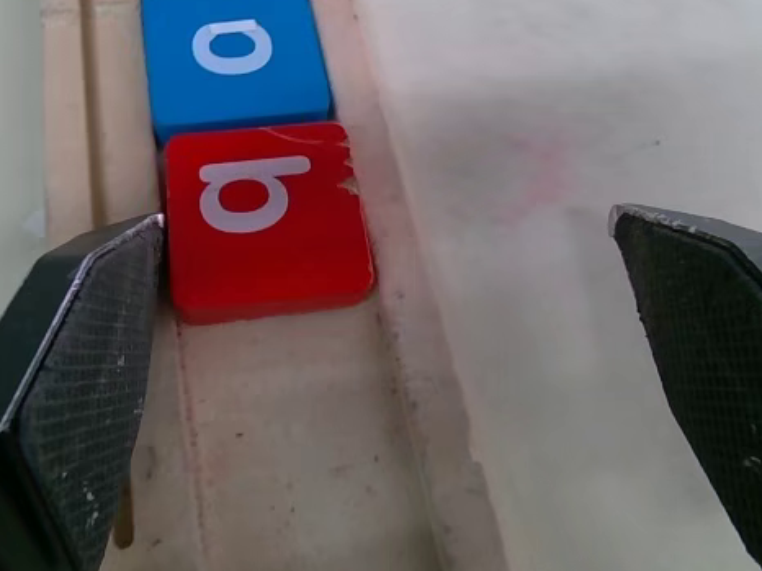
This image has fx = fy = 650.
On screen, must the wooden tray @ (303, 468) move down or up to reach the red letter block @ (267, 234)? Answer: up
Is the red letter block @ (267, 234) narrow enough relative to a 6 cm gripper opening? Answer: yes
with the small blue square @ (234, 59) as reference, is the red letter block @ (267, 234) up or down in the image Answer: down
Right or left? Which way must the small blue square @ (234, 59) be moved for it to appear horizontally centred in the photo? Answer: right
